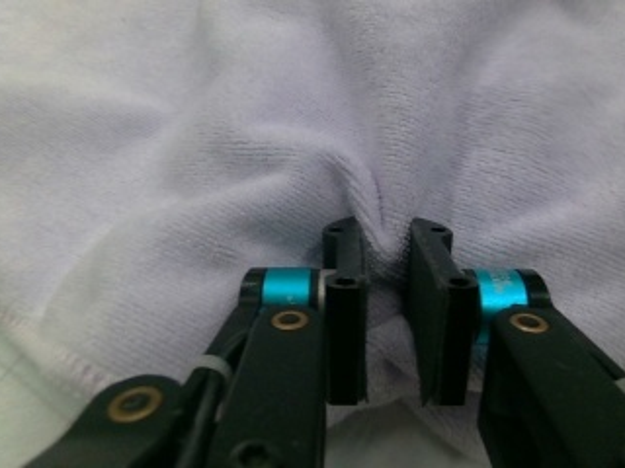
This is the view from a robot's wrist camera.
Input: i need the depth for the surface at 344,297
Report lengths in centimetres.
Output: The camera is 8cm from the surface at 344,297.
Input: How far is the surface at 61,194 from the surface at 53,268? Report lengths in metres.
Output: I get 0.03m.
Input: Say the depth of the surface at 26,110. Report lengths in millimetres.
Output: I'd say 146mm.
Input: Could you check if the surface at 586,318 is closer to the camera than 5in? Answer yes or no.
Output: yes
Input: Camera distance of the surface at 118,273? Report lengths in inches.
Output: That's 4in.
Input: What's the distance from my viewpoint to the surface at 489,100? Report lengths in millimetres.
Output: Estimated at 142mm.
